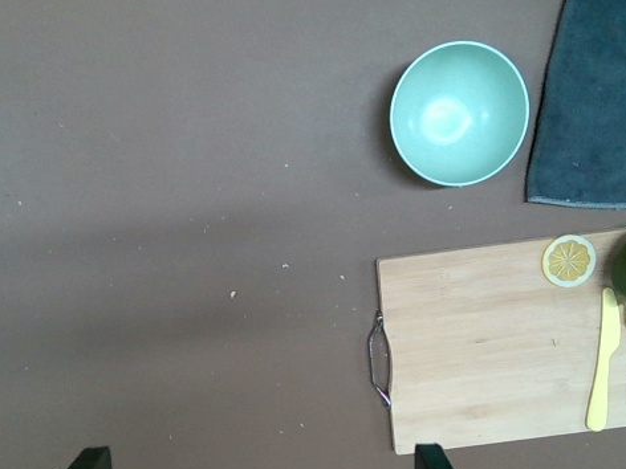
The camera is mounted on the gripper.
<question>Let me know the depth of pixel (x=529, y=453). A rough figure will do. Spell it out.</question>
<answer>Twenty-four inches</answer>
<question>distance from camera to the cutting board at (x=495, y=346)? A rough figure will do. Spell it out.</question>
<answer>Twenty-three inches</answer>
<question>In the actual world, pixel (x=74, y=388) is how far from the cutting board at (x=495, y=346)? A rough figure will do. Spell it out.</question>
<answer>Nineteen inches</answer>
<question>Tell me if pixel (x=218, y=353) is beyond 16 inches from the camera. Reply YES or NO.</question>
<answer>YES</answer>
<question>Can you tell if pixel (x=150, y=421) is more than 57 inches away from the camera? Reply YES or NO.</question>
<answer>NO</answer>
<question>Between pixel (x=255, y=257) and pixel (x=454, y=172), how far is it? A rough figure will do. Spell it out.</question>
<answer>Nine inches</answer>
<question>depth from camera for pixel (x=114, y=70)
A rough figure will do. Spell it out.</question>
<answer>Twenty-one inches</answer>
